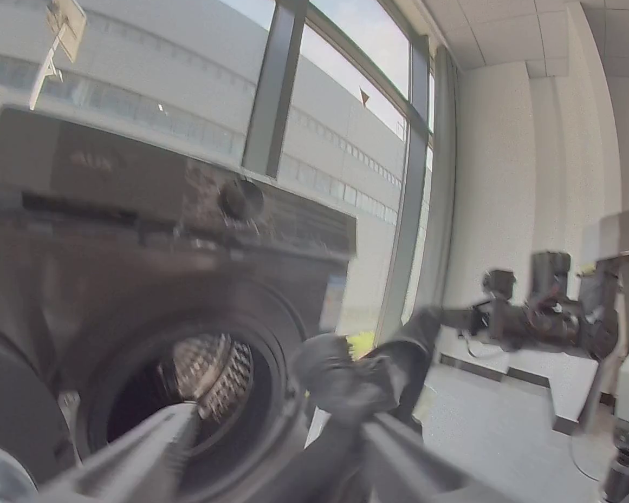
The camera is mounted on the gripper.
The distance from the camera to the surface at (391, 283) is 2.180 m.
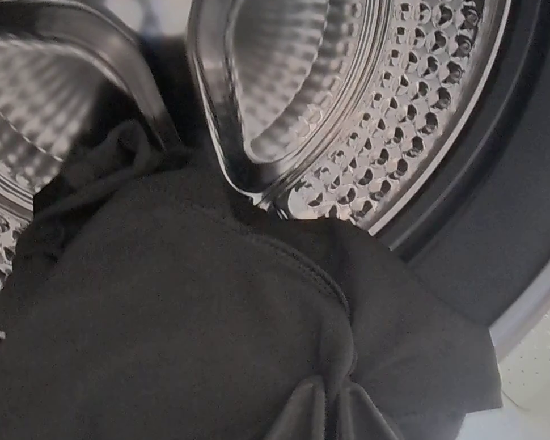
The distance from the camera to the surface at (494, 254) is 0.102 m.
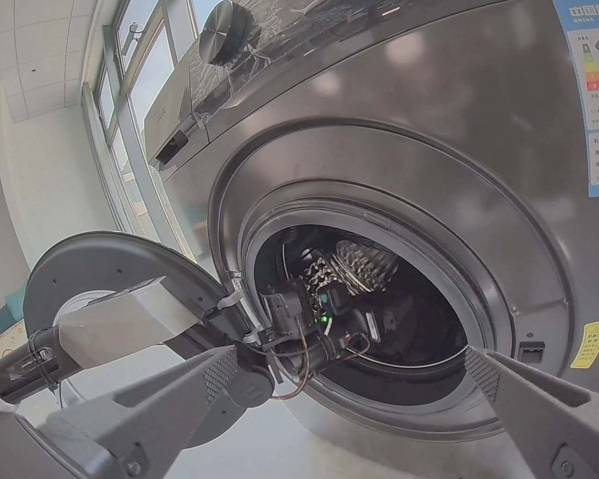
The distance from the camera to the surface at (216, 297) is 0.371 m.
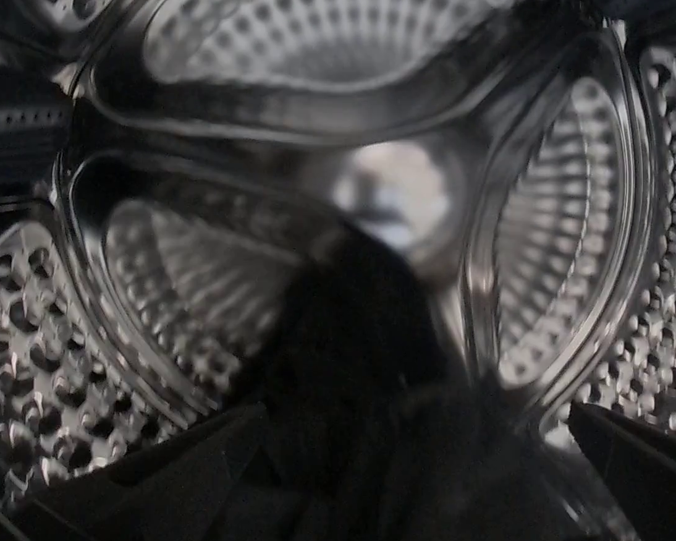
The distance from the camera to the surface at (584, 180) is 0.235 m.
